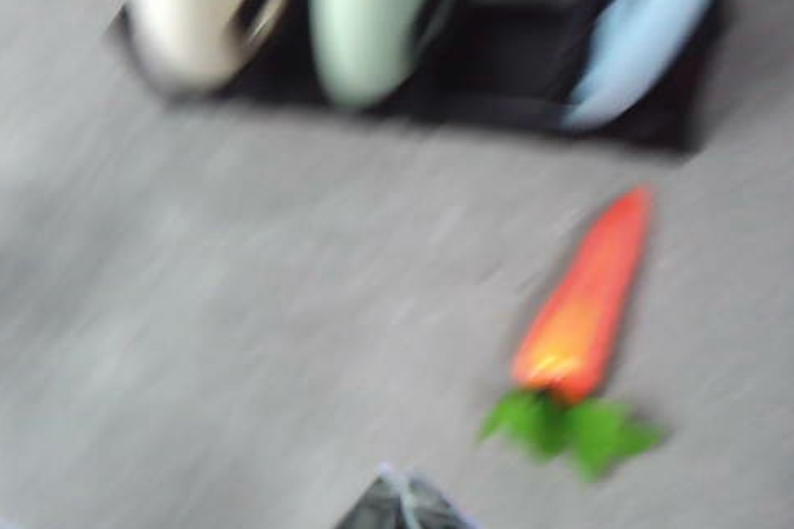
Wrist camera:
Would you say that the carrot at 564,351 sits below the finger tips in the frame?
No.
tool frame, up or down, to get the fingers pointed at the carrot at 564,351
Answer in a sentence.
To aim directly at the carrot at 564,351, the end effector must shift, in its own frame, down.
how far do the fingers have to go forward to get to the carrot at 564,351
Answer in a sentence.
For the fingertips to be even with the carrot at 564,351, the arm must advance 0.226 meters.
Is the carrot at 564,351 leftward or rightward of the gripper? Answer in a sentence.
From the hand's current position, the carrot at 564,351 is to the right.
